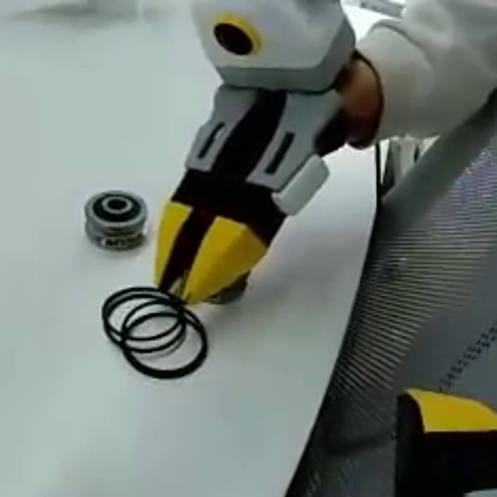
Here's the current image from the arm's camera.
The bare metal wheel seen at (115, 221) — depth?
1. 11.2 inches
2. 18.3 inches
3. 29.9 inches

1. 11.2 inches

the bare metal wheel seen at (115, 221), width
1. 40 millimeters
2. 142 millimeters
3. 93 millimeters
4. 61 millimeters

1. 40 millimeters

